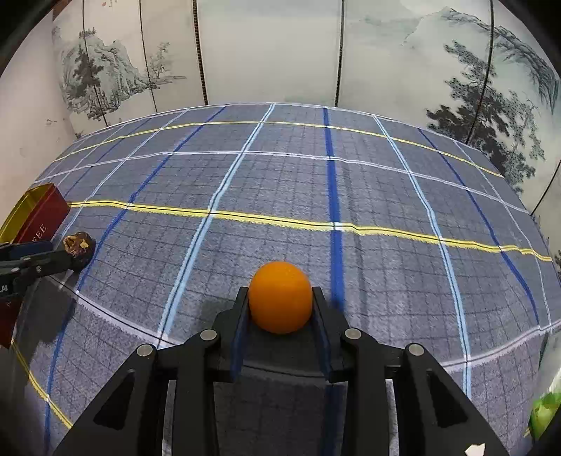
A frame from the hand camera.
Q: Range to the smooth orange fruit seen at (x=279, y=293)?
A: Around 9.6 cm.
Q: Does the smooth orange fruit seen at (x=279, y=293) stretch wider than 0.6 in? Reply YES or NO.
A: YES.
